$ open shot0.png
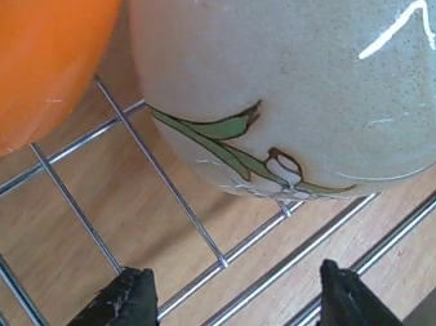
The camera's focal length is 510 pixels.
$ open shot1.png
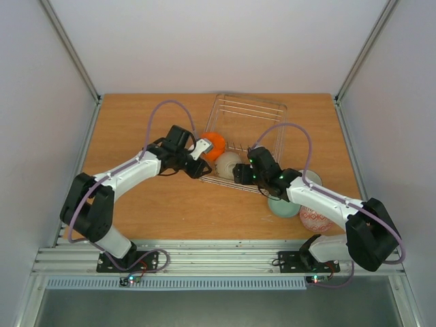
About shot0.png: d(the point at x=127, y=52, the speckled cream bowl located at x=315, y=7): 12.2 centimetres
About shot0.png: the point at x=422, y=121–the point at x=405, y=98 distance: 0.9 centimetres
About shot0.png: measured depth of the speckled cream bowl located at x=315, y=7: 9.7 centimetres
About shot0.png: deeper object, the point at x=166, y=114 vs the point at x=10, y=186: the point at x=10, y=186
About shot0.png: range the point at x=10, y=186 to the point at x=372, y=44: 14.2 centimetres
